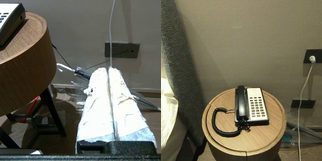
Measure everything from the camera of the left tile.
**Distance of point column 149, row 106 from the lens? Roughly is fine.**
About 0.82 metres

**I need to know which of point column 29, row 75 and point column 159, row 70 is farther from the camera.**
Point column 159, row 70

**Of point column 38, row 136 and point column 25, row 20, which one is farther from the camera?**
Point column 38, row 136

